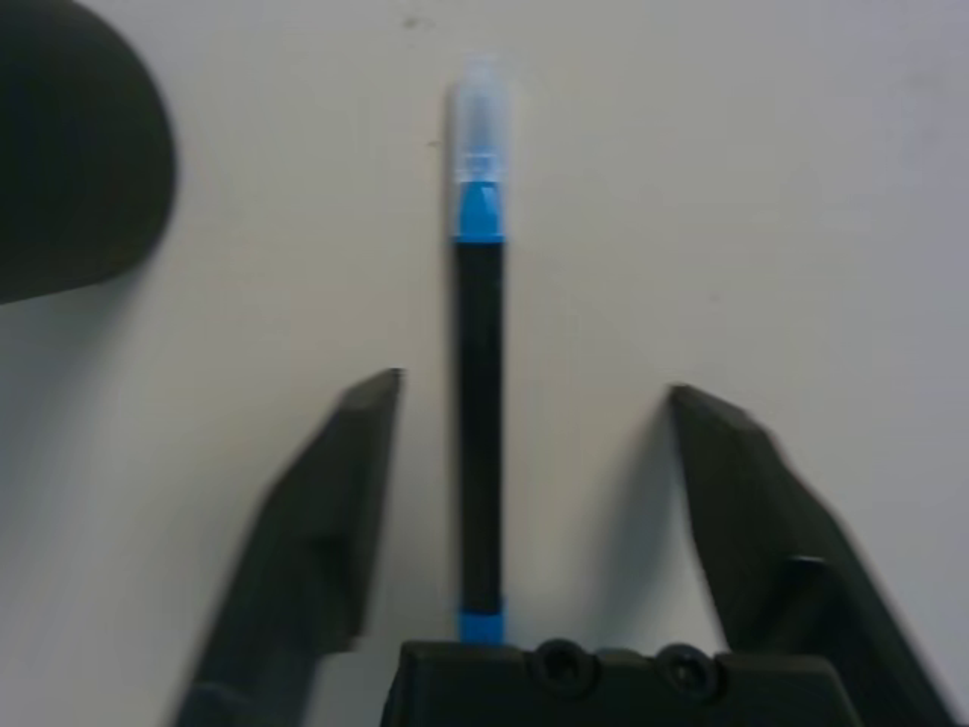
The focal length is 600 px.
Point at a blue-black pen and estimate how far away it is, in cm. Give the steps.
Pixel: (476, 196)
Edges: (456, 351), (501, 351)
Size in the image = 501 - 456 = 45 px
True size ≈ 1.1 cm
Depth = focal length * true size / size in the image = 600 * 1.1 / 45 = 14.7 cm
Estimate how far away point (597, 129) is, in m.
0.129
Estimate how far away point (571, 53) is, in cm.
12.7
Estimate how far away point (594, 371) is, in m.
0.140
